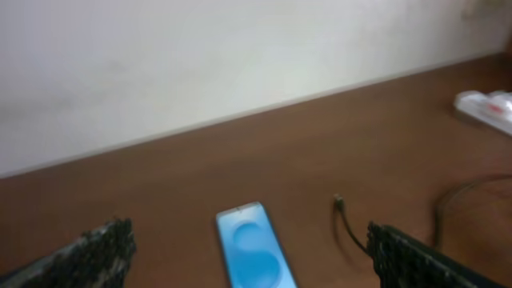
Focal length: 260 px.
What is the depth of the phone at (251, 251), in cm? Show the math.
True size: about 7.4 cm
Endpoints: (226, 259), (279, 243)
Apparent size = sqrt((279 - 226)^2 + (259 - 243)^2) = 55 px
Distance from the camera = focal length * true size / apparent size = 260 * 7.4 / 55 = 35.0 cm
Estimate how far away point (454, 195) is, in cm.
39.8
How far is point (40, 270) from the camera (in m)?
0.059
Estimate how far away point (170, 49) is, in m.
0.497
